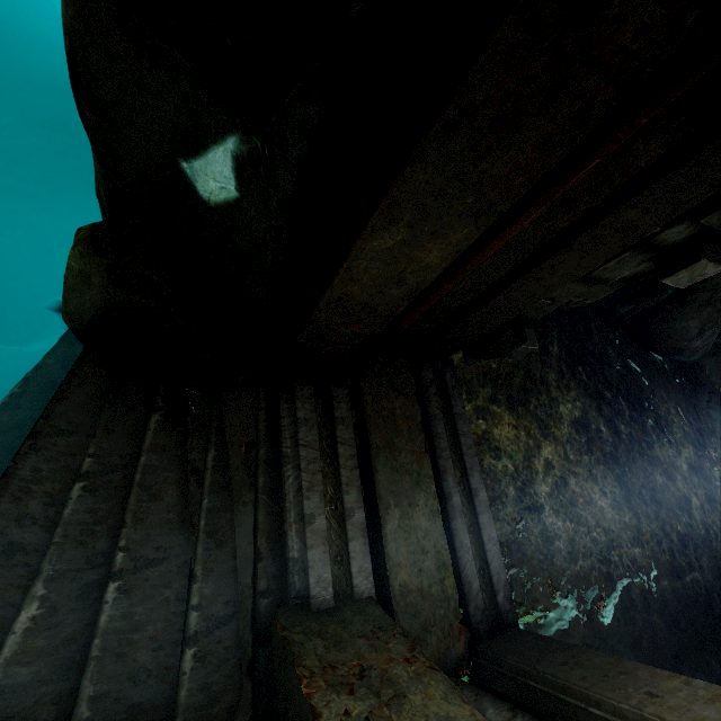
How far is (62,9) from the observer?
6.23 feet

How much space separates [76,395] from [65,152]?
14.1 feet

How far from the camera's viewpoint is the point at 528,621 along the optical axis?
3141 mm

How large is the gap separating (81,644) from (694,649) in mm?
5863

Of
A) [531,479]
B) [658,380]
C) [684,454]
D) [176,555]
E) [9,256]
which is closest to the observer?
[176,555]

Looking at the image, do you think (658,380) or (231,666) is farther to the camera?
(658,380)

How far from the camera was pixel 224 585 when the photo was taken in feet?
9.20

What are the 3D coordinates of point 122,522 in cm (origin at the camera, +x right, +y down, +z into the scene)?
(-209, 142, 316)

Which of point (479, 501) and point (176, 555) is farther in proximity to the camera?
point (479, 501)

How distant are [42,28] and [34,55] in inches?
26.6

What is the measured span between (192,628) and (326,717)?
1.49 meters

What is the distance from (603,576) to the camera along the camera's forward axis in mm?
3701

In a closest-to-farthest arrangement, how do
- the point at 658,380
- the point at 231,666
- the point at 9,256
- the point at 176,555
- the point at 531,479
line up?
the point at 231,666 < the point at 176,555 < the point at 531,479 < the point at 9,256 < the point at 658,380

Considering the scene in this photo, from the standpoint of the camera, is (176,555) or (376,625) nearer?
(376,625)

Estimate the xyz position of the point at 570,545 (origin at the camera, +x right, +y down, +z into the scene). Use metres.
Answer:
(2.14, 1.89, 3.68)

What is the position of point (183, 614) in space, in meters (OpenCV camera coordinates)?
(-1.41, 2.02, 2.87)

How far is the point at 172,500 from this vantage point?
3.14m

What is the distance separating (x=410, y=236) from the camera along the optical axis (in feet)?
5.24

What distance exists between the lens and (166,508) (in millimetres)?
3096

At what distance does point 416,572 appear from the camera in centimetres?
282

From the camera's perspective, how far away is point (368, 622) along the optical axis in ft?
7.64

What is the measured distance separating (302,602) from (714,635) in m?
4.84

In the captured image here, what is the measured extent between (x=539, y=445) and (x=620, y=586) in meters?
1.58
